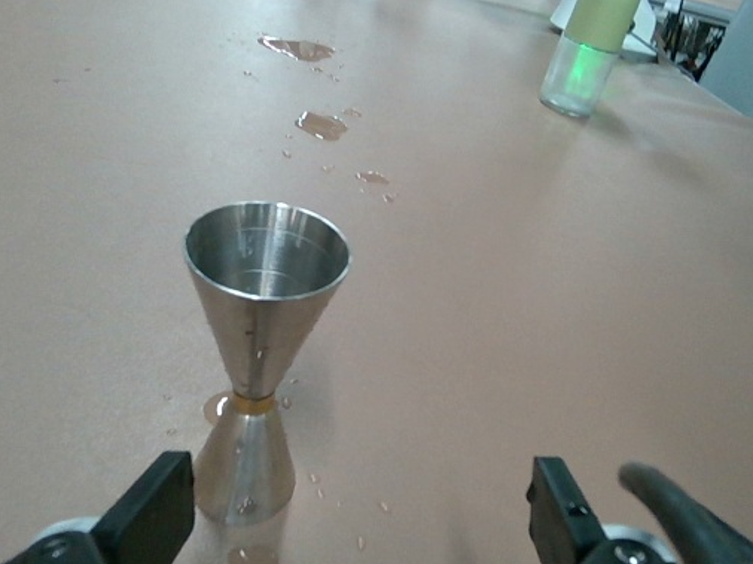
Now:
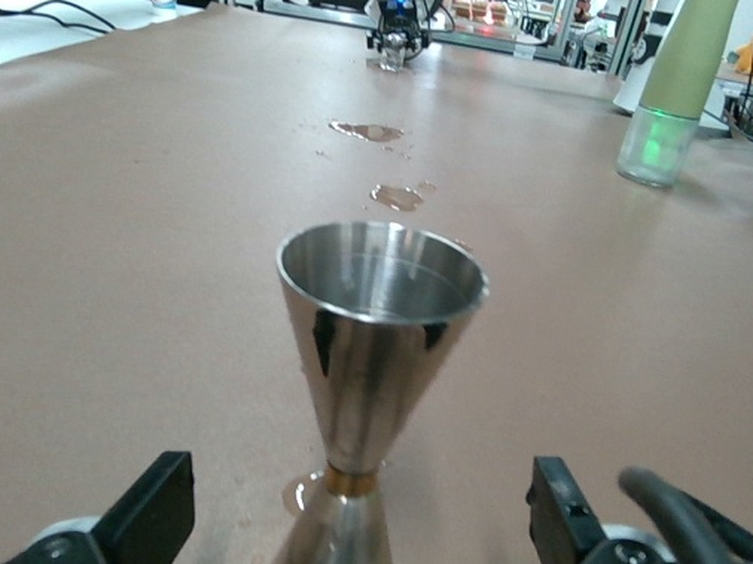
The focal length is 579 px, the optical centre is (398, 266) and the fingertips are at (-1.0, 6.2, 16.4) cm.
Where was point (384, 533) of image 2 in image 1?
[283, 439]
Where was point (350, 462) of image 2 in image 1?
[248, 390]
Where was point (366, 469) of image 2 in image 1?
[263, 394]
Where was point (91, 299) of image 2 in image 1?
[20, 233]
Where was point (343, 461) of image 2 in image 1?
[243, 390]
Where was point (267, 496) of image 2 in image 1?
[190, 410]
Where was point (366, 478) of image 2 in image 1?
[264, 401]
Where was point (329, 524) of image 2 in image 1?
[236, 434]
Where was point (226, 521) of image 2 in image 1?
[156, 431]
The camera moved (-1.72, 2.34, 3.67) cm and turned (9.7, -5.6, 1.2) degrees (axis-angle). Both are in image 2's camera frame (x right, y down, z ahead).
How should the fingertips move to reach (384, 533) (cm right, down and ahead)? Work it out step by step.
In image 1: (283, 439)
Lens distortion: small
Without the rotation = (283, 439) rotated by (-9.7, 5.6, -1.2) degrees = (340, 551)
Disparity in x = 340 − 384 = -44 px
Pixels from centre = 340 − 398 = -58 px
Depth = (focal length × move right − pixels from centre × move ahead) ÷ disparity = (579 × (-1.72) − (-58) × 3.67) ÷ (-44) = (-995.88 − (-212.86)) ÷ (-44) = -783.02 ÷ (-44) = 17.8 cm
Right of the camera = (x − centre x) × depth ÷ focal length = (384 − 398) × 17.8 ÷ 579 = -0.4 cm
Down from the camera = (y − centre y) × depth ÷ focal length = (533 − 266) × 17.8 ÷ 579 = 8.2 cm
From the fingertips = (right, down, depth) − fingertips = (-0.4, 8.2, 17.8) − (-1.0, 6.2, 16.4) = (0.6, 2.0, 1.4) cm
Would closing now pinch that exact spot? no
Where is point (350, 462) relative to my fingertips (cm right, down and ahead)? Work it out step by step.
In image 1: (248, 390)
Lens distortion: small
Without the rotation = (248, 390) rotated by (-9.7, 5.6, -1.2) degrees = (305, 496)
Disparity in x = 305 − 350 = -45 px
Pixels from centre = 305 − 398 = -93 px
Depth = (focal length × move right − pixels from centre × move ahead) ÷ disparity = (579 × (-1.72) − (-93) × 3.67) ÷ (-45) = (-995.88 − (-341.31)) ÷ (-45) = -654.57 ÷ (-45) = 14.5 cm
Right of the camera = (x − centre x) × depth ÷ focal length = (350 − 398) × 14.5 ÷ 579 = -1.2 cm
Down from the camera = (y − centre y) × depth ÷ focal length = (462 − 266) × 14.5 ÷ 579 = 4.9 cm
From the fingertips = (right, down, depth) − fingertips = (-1.2, 4.9, 14.5) − (-1.0, 6.2, 16.4) = (-0.2, -1.3, -1.9) cm
Would closing now pinch that exact spot? maybe
